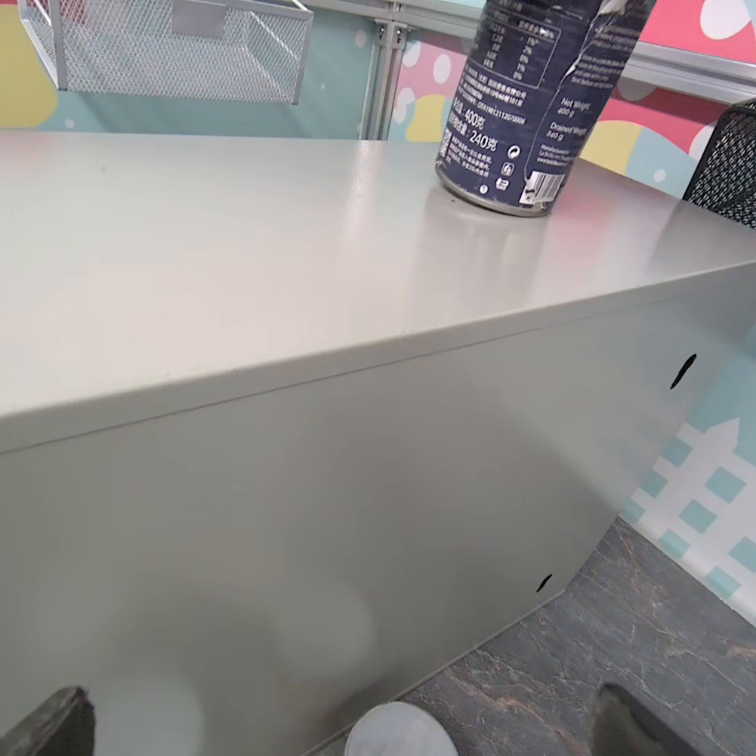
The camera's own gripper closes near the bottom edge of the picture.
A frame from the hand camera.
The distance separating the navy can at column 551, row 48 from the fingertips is 11 in.
